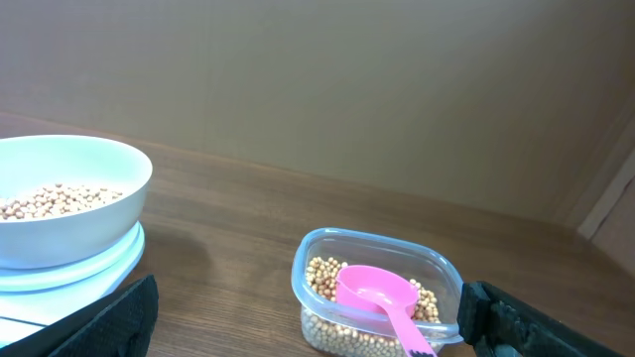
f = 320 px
1. If I add a logo on one half, which half keeps it off the part of the white scale at (x=45, y=293), left or right?
[A] left
[B] right
B
2. Which way, left or right, should the bowl at (x=43, y=159) be pushed, as seen from the camera, to bring it to the middle of the picture?
[A] right
[B] left
A
